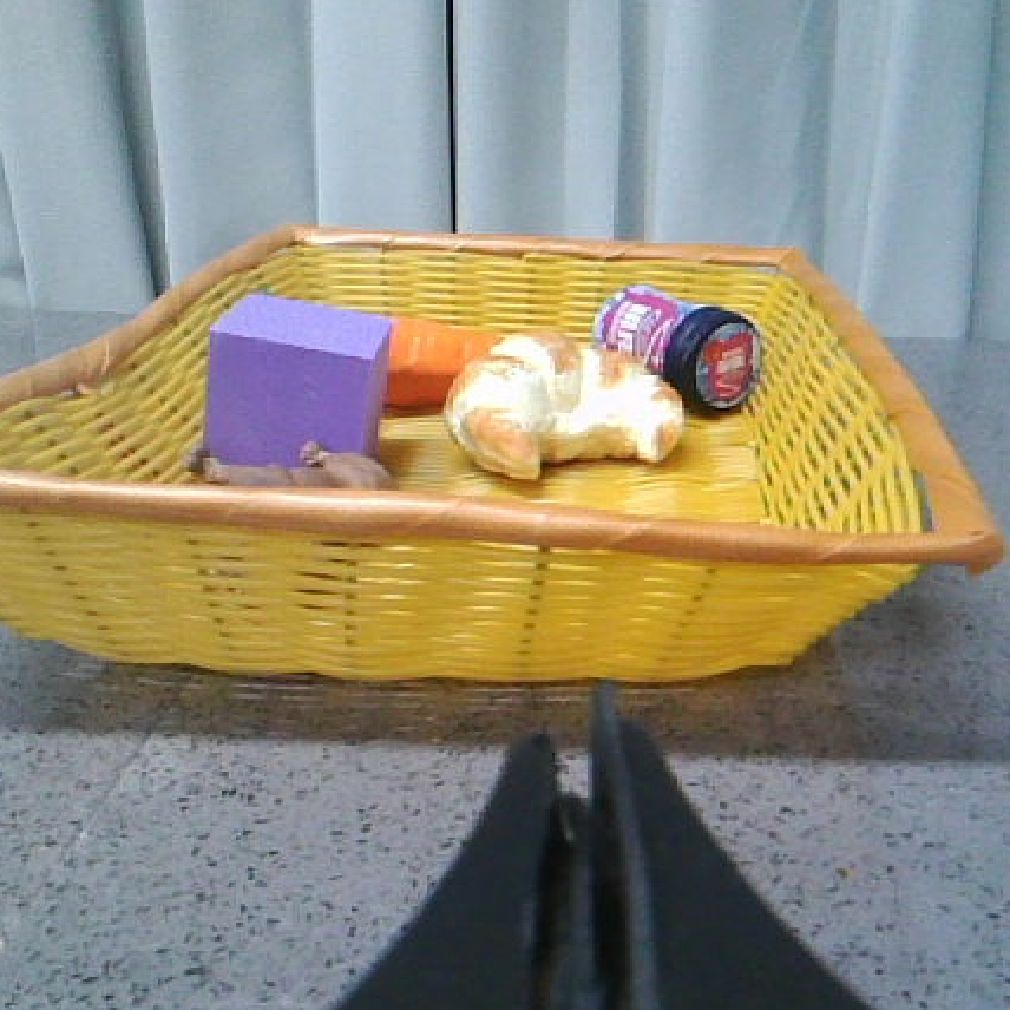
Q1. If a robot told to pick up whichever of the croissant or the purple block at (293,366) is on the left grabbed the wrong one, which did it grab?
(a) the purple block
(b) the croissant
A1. b

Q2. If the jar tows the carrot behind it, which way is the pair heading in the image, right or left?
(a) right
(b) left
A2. a

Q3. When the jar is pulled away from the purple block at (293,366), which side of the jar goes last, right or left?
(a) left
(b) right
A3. a

